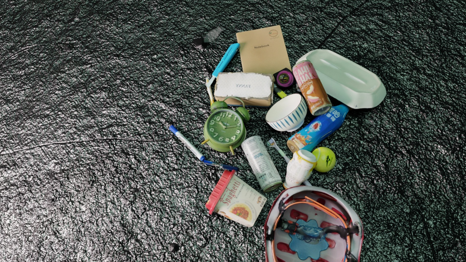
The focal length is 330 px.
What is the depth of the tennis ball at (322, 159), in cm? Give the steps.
Edge pixels: (323, 146), (323, 172)
Actual size across the line of sight ≈ 6.7 cm
Size in pixels = 172 − 146 = 26 px
Distance from the camera = focal length × actual size / size in pixels = 330 × 6.7 / 26 = 85.0 cm
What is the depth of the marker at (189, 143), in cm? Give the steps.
Edge pixels: (170, 125), (203, 160)
Actual size across the line of sight ≈ 13.7 cm
Size in pixels = √((203 − 170)² + (160 − 125)²) = 48 px
Distance from the camera = focal length × actual size / size in pixels = 330 × 13.7 / 48 = 94.2 cm
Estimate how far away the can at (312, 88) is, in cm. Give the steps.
Edge pixels: (298, 62), (323, 113)
Actual size across the line of sight ≈ 15.3 cm
Size in pixels = √((323 − 298)² + (113 − 62)²) = 57 px
Distance from the camera = focal length × actual size / size in pixels = 330 × 15.3 / 57 = 88.6 cm
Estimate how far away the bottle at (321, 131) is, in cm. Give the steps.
Edge pixels: (290, 151), (348, 107)
Actual size across the line of sight ≈ 19.6 cm
Size in pixels = √((348 − 290)² + (151 − 107)²) = 73 px
Distance from the camera = focal length × actual size / size in pixels = 330 × 19.6 / 73 = 88.6 cm
